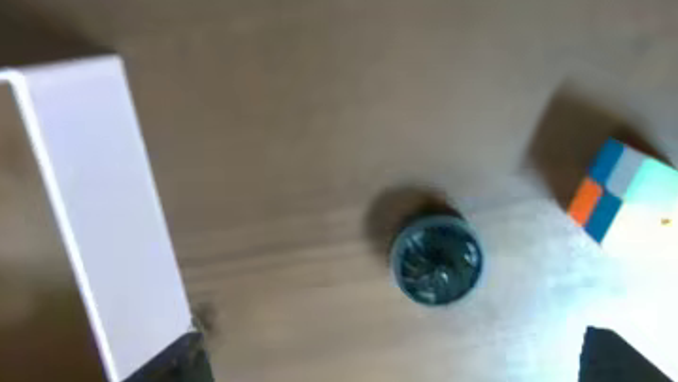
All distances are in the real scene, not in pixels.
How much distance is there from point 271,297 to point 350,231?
6.0cm

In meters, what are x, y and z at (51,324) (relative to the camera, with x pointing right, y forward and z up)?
(-0.162, 0.365, -0.075)

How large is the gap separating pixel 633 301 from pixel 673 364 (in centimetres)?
5.1

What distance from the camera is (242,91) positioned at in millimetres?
328

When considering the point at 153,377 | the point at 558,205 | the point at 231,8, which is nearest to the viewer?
the point at 153,377

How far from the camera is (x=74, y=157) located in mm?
259

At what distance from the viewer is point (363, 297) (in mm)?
360

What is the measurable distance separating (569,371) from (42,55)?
349mm

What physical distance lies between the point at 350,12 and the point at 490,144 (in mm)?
105

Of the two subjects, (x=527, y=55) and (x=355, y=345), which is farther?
(x=355, y=345)

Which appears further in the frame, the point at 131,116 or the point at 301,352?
the point at 301,352

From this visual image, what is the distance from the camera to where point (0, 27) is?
32.1cm

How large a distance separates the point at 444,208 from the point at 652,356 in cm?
16.2

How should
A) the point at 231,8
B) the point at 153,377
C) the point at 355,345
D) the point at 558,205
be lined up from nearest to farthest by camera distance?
the point at 153,377 < the point at 231,8 < the point at 558,205 < the point at 355,345

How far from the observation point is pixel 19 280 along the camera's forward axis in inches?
14.11

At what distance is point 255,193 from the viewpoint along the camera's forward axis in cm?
34.4

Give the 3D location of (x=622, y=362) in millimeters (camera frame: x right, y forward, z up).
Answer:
(37, 80, -22)

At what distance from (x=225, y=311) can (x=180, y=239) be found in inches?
1.95

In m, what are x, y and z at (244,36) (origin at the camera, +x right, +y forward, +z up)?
(-0.049, 0.321, 0.081)

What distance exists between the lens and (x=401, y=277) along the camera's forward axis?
1.097 feet

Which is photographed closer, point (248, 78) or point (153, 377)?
point (153, 377)

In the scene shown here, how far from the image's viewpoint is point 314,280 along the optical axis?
0.36 meters

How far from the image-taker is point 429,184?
341 millimetres
